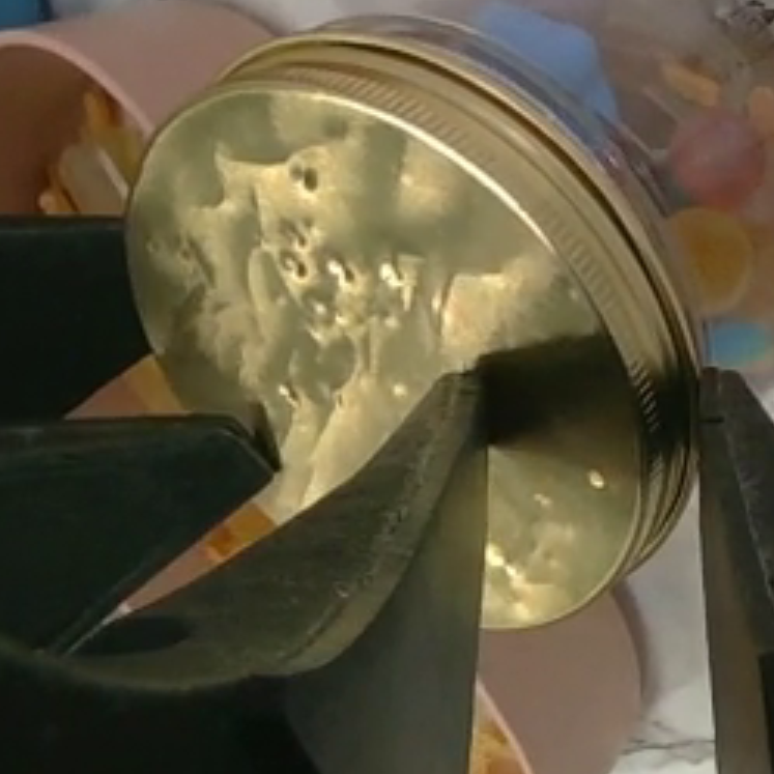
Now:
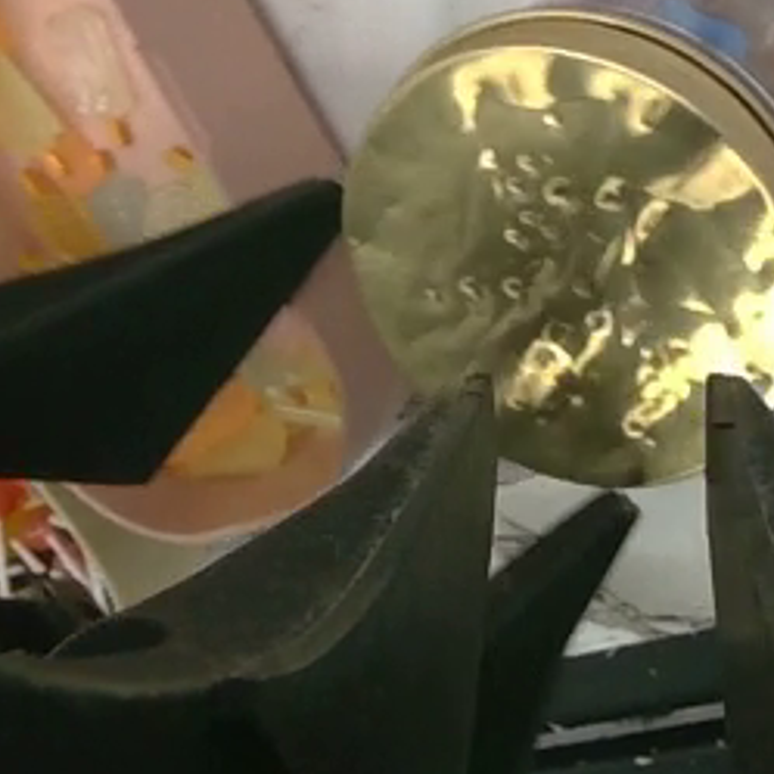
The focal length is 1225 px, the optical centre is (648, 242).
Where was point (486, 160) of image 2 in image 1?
moved
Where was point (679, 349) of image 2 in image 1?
out of view
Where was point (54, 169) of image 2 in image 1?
hidden
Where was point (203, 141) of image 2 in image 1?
hidden
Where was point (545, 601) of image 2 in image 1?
moved
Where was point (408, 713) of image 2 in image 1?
on the gripper
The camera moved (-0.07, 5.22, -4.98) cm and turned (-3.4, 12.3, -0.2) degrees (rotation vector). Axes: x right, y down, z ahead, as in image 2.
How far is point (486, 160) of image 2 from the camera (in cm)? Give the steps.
In image 1: it moved, so can't triangulate
Depth ≈ 19.5 cm
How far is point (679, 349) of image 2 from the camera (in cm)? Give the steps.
In image 1: out of view, so can't triangulate
Depth ≈ 19.9 cm
